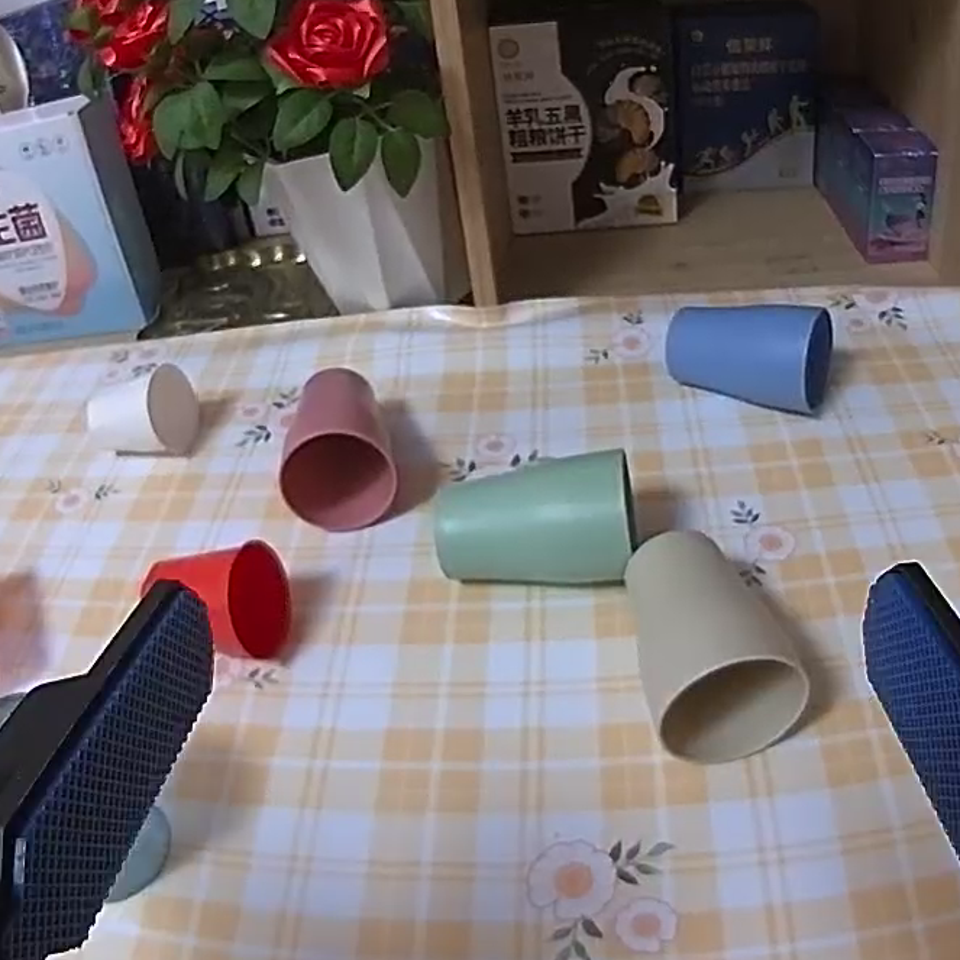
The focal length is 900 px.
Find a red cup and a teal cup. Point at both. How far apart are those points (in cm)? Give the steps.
Red cup: at (242, 585), depth: about 45.0 cm
Teal cup: at (556, 520), depth: about 45.7 cm
Gap across the image: about 17.1 cm
Depth gap = 45.7 - 45.0 = 0.7 cm
Straight-line distance = sqrt(gap across the image^2 + depth gap^2) = sqrt(17.1^2 + 0.7^2) = 17.1 cm
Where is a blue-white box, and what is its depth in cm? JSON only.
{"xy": [18, 213], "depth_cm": 77.2}
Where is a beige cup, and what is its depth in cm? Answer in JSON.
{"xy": [742, 710], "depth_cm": 39.6}
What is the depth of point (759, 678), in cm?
39.8
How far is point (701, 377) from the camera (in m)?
0.611
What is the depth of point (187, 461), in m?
0.616
